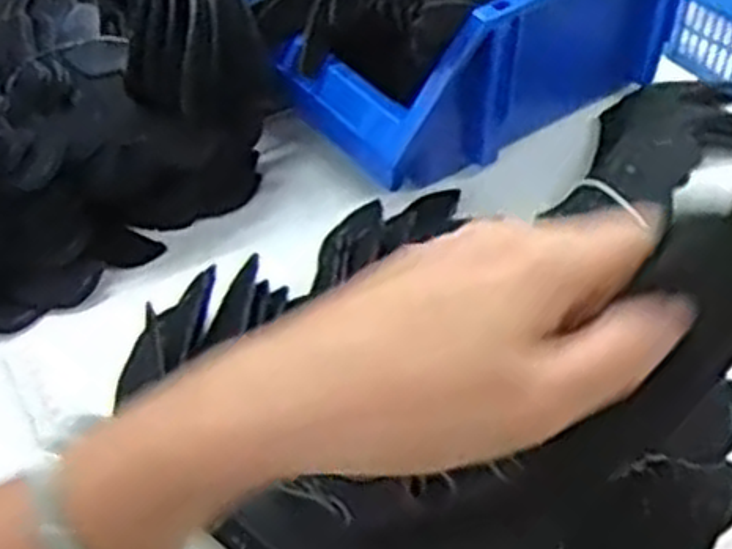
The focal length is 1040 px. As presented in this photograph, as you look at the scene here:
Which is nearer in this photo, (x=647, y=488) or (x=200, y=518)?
(x=200, y=518)

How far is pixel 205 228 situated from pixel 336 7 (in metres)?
0.158

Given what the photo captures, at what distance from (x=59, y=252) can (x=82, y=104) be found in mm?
88

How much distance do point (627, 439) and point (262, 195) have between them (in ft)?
1.015

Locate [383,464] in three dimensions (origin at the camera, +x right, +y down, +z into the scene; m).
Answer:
(0.004, 0.049, 0.274)

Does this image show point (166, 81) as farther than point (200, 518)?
Yes

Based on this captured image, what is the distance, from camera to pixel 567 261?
0.923 ft

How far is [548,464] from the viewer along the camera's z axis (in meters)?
0.418

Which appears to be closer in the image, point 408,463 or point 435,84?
point 408,463

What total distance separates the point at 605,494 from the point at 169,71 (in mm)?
328

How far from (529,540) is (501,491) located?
0.82 inches

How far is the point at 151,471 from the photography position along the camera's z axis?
0.292 meters

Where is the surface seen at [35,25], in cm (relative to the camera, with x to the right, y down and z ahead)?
(-21.1, -15.9, 64.2)

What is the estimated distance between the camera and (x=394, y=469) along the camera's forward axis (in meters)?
0.274

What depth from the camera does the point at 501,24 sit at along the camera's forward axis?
22.66 inches

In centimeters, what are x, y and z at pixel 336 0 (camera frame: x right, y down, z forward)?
(-1.8, -16.8, 63.1)

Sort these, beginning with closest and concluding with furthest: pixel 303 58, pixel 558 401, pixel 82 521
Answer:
pixel 558 401
pixel 82 521
pixel 303 58

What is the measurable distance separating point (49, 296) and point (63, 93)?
12.1 cm

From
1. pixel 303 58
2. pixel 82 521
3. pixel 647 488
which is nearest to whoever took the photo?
pixel 82 521

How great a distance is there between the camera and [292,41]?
660 mm

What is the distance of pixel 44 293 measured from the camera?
0.574 m

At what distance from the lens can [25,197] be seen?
562 millimetres

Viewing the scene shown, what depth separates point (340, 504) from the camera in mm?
435
